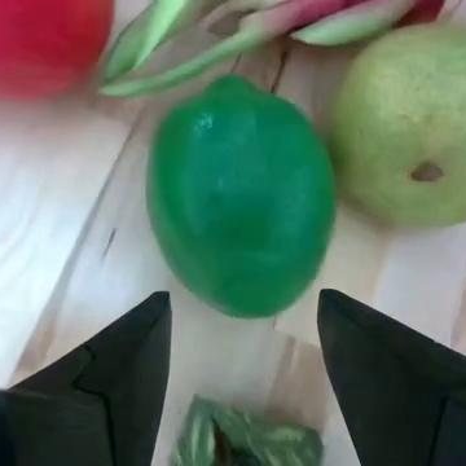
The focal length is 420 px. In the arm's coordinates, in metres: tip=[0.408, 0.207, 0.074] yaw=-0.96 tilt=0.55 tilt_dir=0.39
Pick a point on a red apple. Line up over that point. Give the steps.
Red apple: pixel (13, 49)
Going straight down, the gripper lands at: (223, 311)
Gap right in the picture: about -0.070 m
Gap up in the picture: about 0.082 m
Picture right, in the arm's axes = (cos(yaw), sin(yaw)) = (cos(-0.96), sin(-0.96)) = (0.574, -0.819)
Picture up, in the arm's axes = (-sin(yaw), cos(yaw)) = (0.819, 0.574)
Move = gap right * picture right + gap up * picture up = -0.070 * (0.574, -0.819) + 0.082 * (0.819, 0.574) = (0.027, 0.104) m
Goal = tip + move = (0.408, 0.207) + (0.027, 0.104) = (0.435, 0.311) m
Length of the move = sqrt(0.027^2 + 0.104^2) = 0.107 m
Lined up before moving (within 0.02 m)? 0.107 >= 0.02, so no
